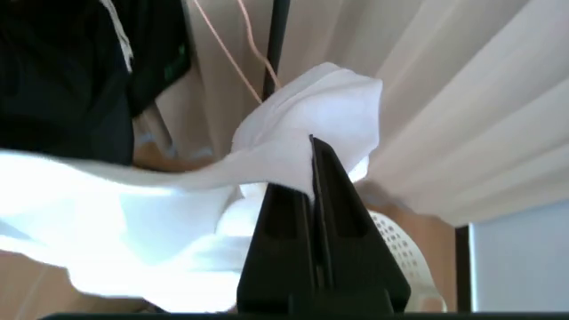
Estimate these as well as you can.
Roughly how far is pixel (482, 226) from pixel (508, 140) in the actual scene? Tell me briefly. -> Somewhere around 0.64 metres.
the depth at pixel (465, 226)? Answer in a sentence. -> It's 1.33 metres away.
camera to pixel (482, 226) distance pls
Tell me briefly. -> Approximately 1.23 metres.
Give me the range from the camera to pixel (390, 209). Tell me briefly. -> 1.38 metres, roughly.
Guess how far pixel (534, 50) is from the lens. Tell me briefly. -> Looks like 0.50 metres.
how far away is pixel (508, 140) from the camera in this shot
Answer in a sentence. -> The camera is 0.75 metres from pixel (508, 140).
